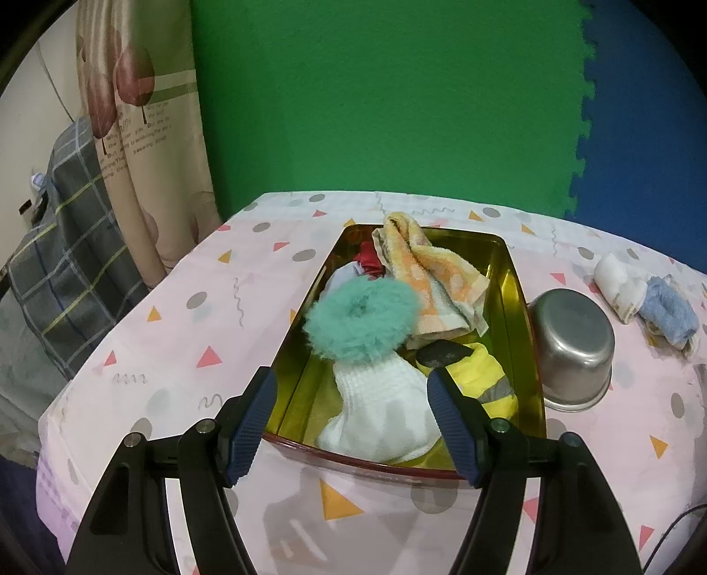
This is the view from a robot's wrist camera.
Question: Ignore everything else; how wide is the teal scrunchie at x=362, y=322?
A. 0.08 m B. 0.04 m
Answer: A.

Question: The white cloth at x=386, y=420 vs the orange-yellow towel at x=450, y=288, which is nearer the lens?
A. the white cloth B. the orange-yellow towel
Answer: A.

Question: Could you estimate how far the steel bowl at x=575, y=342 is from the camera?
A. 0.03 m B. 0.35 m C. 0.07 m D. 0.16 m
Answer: D.

